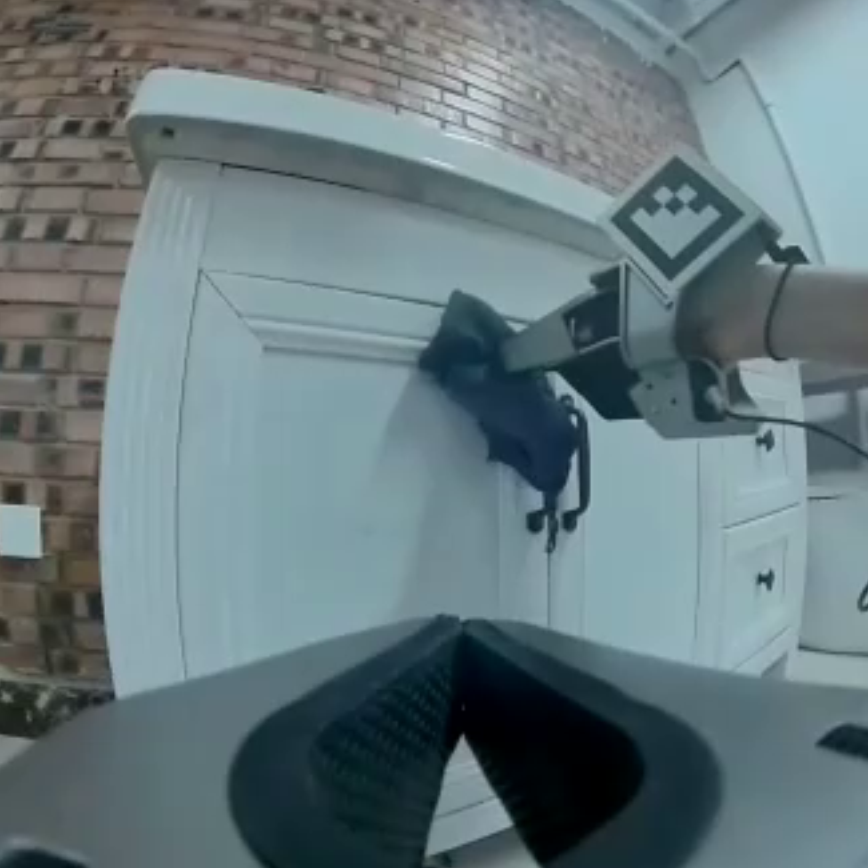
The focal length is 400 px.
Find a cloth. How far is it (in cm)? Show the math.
Location: (530, 434)
Endpoints: (443, 318), (566, 479)
Size in pixels = sqrt((566 - 443)**2 + (479 - 318)**2) = 203 px
Actual size ~ 15.3 cm
Distance = focal length * actual size / size in pixels = 400 * 15.3 / 203 = 30.1 cm
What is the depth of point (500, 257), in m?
0.387
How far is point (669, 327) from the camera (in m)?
0.192
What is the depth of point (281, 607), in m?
0.282
